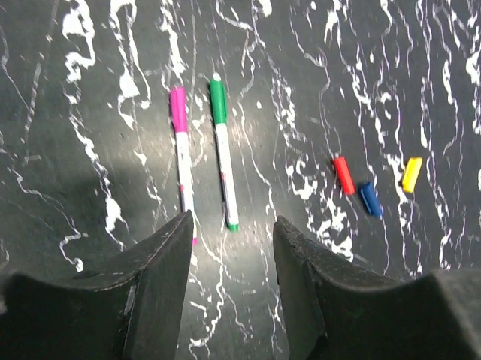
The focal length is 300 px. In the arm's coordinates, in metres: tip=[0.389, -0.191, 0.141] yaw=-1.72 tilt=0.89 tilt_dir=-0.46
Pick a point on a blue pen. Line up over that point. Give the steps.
Blue pen: at (366, 190)
Going straight down, the gripper lands at: (186, 198)
Error right in the image ~ 0.201 m
Error up in the image ~ 0.003 m
Image right, in the arm's axes = (cos(yaw), sin(yaw)) = (cos(-1.72), sin(-1.72)) = (-0.149, -0.989)
Image up, in the arm's axes = (-sin(yaw), cos(yaw)) = (0.989, -0.149)
Move = error right * image right + error up * image up = 0.201 * (-0.149, -0.989) + 0.003 * (0.989, -0.149) = (-0.027, -0.199) m
Target = tip + move = (0.389, -0.191) + (-0.027, -0.199) = (0.362, -0.390) m
Length of the move = sqrt((-0.027)**2 + (-0.199)**2) = 0.201 m
Lined up already (within 0.02 m)? 0.201 >= 0.02, so no
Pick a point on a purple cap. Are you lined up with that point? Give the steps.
Purple cap: at (177, 94)
Going straight down, the gripper lands at: (186, 198)
Error right in the image ~ -0.008 m
Error up in the image ~ 0.091 m
Image right, in the arm's axes = (cos(yaw), sin(yaw)) = (cos(-1.72), sin(-1.72)) = (-0.149, -0.989)
Image up, in the arm's axes = (-sin(yaw), cos(yaw)) = (0.989, -0.149)
Move = error right * image right + error up * image up = -0.008 * (-0.149, -0.989) + 0.091 * (0.989, -0.149) = (0.091, -0.006) m
Target = tip + move = (0.389, -0.191) + (0.091, -0.006) = (0.480, -0.197) m
Length of the move = sqrt(0.091**2 + (-0.006)**2) = 0.091 m
Lined up (within 0.02 m)? 0.091 >= 0.02, so no
